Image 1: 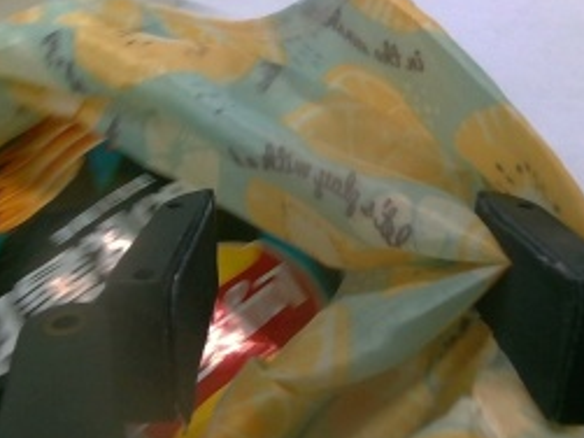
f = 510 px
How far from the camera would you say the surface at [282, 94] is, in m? 0.128 metres
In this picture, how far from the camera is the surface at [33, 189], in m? 0.165 metres
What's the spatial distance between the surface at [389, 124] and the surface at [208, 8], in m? 0.329 metres
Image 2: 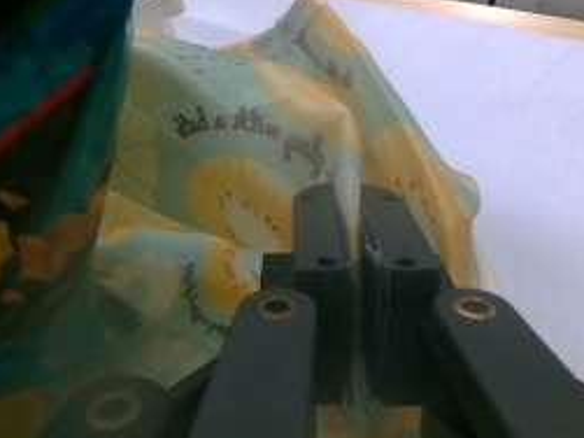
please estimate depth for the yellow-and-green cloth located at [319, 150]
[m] 0.133 metres
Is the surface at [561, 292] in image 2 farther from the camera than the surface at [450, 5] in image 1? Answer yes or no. no
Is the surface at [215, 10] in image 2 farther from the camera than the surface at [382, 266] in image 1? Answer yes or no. yes
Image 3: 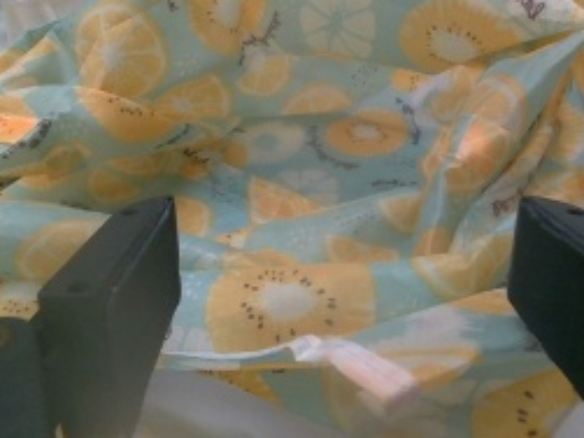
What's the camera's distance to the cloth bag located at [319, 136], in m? 0.260 metres
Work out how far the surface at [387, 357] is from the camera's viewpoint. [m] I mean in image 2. 0.079 metres
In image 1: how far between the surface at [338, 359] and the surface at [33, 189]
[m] 0.124 metres
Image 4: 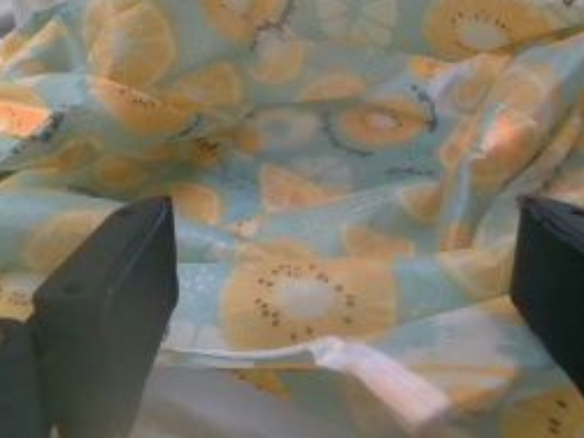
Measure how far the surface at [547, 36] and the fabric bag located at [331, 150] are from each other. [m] 0.110 metres
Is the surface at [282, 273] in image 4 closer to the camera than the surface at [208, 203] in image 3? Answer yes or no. yes
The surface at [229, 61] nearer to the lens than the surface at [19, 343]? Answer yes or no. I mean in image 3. no
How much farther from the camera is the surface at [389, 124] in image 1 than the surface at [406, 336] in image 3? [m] 0.022 metres
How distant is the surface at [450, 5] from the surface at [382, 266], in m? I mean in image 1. 0.315 metres
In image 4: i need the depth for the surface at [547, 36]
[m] 0.178 metres
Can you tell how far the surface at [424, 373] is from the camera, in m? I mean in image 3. 0.087 metres
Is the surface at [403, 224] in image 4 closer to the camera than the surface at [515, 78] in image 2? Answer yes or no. yes
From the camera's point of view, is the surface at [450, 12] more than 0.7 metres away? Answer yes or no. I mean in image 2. no
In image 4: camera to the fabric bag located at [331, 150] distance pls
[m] 0.254 metres
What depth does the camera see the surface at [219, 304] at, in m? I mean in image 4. 0.134 metres
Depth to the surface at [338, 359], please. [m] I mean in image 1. 0.090 metres
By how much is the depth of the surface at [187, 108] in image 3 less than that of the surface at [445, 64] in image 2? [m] 0.089 metres
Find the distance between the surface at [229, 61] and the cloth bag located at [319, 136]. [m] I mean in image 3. 0.060 metres
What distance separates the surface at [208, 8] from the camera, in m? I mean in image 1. 0.396 metres
